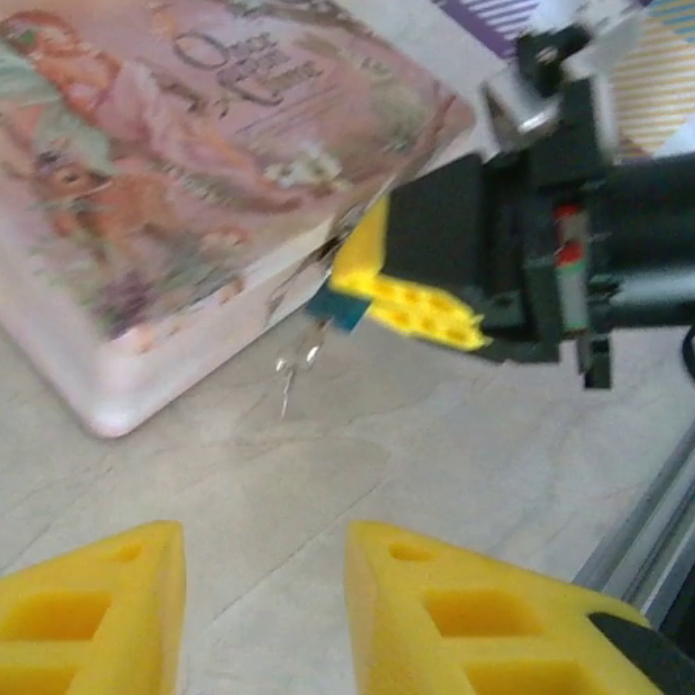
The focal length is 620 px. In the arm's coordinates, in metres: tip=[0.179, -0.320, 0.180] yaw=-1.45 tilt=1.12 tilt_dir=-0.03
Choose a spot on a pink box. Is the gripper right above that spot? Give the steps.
Pink box: at (130, 149)
Going straight down, the gripper lands at: (128, 680)
Gap right in the picture ≈ -0.032 m
Gap up in the picture ≈ 0.169 m
Picture right, in the arm's axes = (cos(yaw), sin(yaw)) = (cos(-1.45), sin(-1.45)) = (0.121, -0.993)
Picture up, in the arm's axes = (-sin(yaw), cos(yaw)) = (0.993, 0.121)
Move = gap right · picture right + gap up · picture up = -0.032 · (0.121, -0.993) + 0.169 · (0.993, 0.121) = (0.164, 0.052) m
Target = tip + move = (0.179, -0.320) + (0.164, 0.052) = (0.343, -0.268) m
Length of the move = √(0.164² + 0.052²) = 0.172 m
Lined up (within 0.02 m)? 0.172 ≥ 0.02, so no
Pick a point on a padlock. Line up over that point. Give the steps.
Padlock: at (335, 309)
Going straight down, the gripper lands at: (128, 680)
Gap right in the picture ≈ 0.059 m
Gap up in the picture ≈ 0.126 m
Picture right, in the arm's axes = (cos(yaw), sin(yaw)) = (cos(-1.45), sin(-1.45)) = (0.121, -0.993)
Picture up, in the arm's axes = (-sin(yaw), cos(yaw)) = (0.993, 0.121)
Move = gap right · picture right + gap up · picture up = 0.059 · (0.121, -0.993) + 0.126 · (0.993, 0.121) = (0.132, -0.043) m
Target = tip + move = (0.179, -0.320) + (0.132, -0.043) = (0.311, -0.363) m
Length of the move = √(0.132² + (-0.043)²) = 0.139 m
Lined up before moving (within 0.02 m)? 0.139 ≥ 0.02, so no
